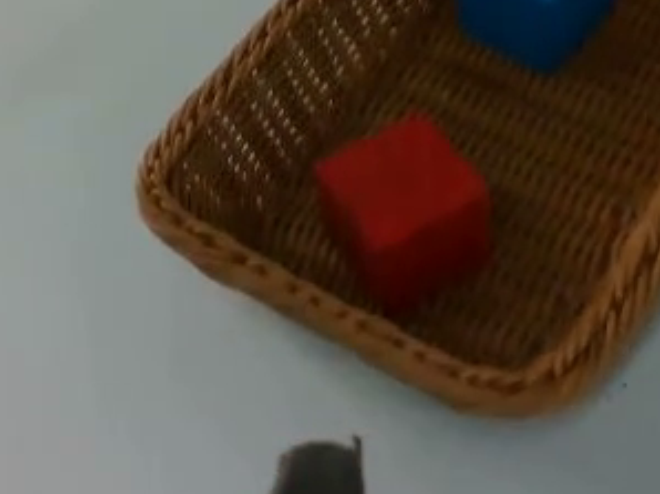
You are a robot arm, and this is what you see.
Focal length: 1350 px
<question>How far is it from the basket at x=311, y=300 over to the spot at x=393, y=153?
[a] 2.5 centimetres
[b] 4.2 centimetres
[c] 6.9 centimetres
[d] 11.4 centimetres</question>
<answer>c</answer>
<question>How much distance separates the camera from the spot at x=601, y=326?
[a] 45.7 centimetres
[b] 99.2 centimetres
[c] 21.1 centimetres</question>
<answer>a</answer>
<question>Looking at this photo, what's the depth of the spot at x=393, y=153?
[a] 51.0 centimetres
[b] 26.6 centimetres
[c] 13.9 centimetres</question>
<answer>a</answer>
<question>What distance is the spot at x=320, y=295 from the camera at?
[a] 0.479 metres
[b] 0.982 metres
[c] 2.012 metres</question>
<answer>a</answer>
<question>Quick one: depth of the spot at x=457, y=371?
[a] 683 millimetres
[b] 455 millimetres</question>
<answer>b</answer>
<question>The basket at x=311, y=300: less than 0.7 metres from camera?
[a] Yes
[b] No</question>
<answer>a</answer>
